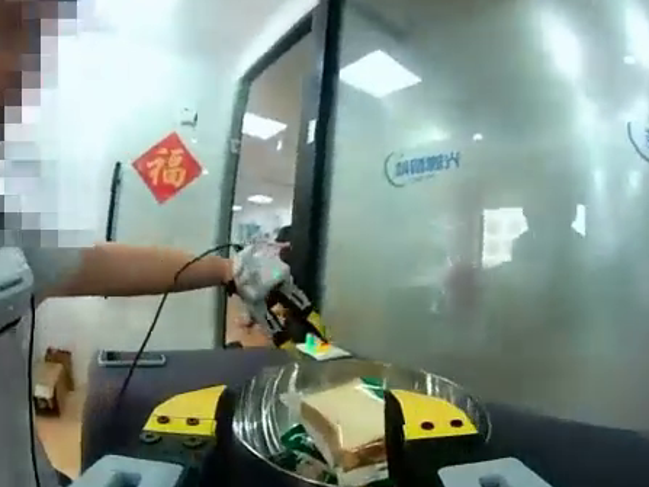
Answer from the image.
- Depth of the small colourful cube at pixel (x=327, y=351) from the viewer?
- 0.837m
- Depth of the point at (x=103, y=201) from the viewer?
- 1.391m
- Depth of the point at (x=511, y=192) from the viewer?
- 0.550m
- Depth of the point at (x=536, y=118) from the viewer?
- 0.494m
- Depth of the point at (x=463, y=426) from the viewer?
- 0.073m
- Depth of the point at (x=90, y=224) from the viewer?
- 1.347m
